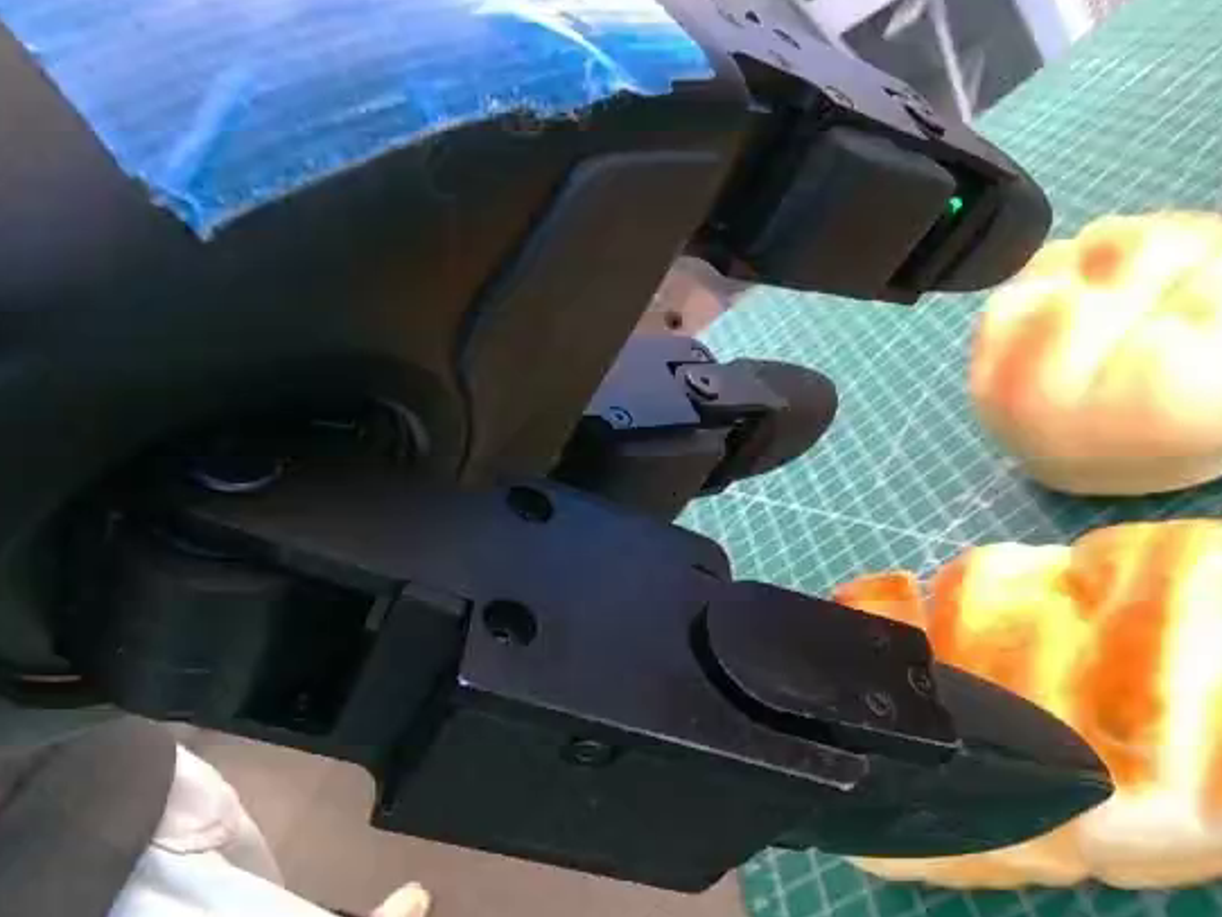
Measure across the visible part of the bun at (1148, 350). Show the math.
Real size ~ 7.0 cm
Edges: (1148, 213), (1148, 493)
Size in the image = 493 - 213 = 280 px
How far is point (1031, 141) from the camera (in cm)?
38.7
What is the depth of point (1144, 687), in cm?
13.5
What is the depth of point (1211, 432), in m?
0.190
